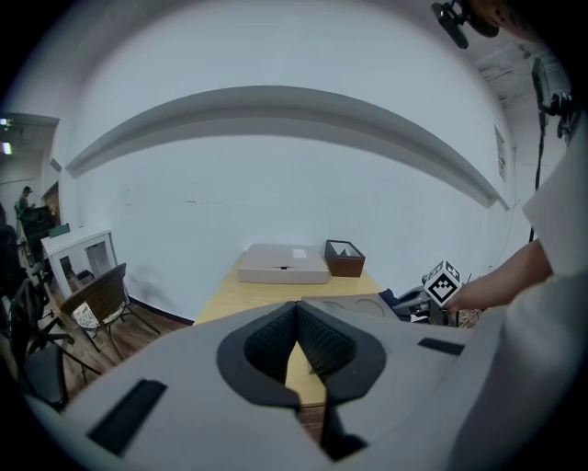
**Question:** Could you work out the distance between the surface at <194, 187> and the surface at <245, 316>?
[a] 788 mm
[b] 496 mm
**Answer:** [a] 788 mm

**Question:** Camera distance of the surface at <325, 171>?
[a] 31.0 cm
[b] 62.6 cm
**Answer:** [b] 62.6 cm

